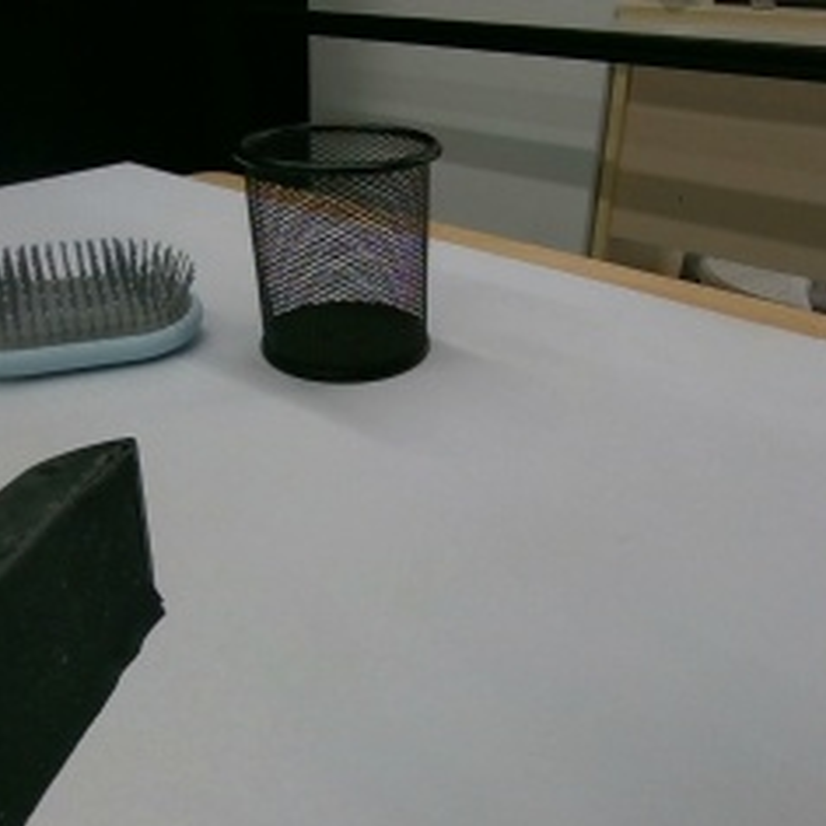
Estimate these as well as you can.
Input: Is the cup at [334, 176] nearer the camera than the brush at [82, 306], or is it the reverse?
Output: cup
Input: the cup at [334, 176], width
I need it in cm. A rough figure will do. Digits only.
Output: 7
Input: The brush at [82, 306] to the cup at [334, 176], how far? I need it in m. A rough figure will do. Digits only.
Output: 0.14
